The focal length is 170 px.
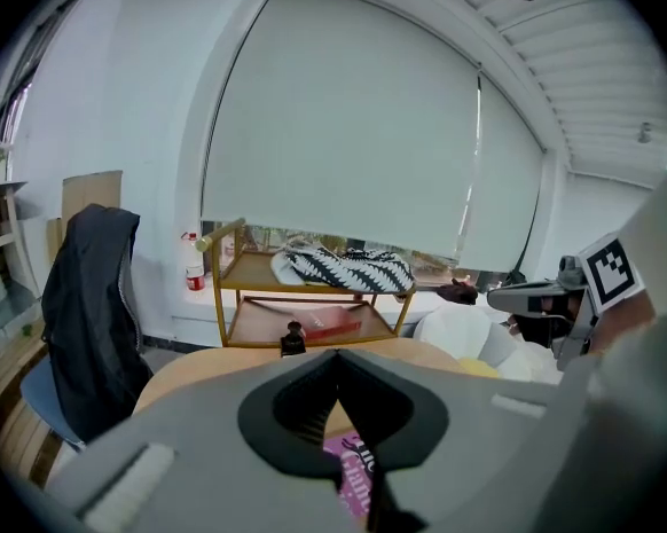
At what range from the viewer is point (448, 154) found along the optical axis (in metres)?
0.920

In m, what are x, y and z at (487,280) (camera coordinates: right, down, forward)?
(1.749, 0.159, 1.568)

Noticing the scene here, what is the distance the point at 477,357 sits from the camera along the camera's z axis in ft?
2.910

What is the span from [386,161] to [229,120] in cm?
85.4

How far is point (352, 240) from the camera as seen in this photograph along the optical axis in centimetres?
110.1

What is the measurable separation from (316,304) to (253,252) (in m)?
0.374

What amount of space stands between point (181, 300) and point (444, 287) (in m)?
1.826

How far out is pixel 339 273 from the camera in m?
0.469

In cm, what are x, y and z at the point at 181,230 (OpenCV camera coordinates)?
(-67.5, -15.7, 61.5)

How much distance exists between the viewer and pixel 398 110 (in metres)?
0.764

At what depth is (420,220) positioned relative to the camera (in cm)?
104.0

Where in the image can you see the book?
(358, 481)

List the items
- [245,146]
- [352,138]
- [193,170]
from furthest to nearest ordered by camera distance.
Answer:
[352,138] > [245,146] > [193,170]

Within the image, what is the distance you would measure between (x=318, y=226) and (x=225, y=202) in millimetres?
495

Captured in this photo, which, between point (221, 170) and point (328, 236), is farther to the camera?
point (328, 236)

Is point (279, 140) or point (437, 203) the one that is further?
point (437, 203)

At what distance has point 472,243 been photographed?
4.025 ft

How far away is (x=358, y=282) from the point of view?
1.536 ft
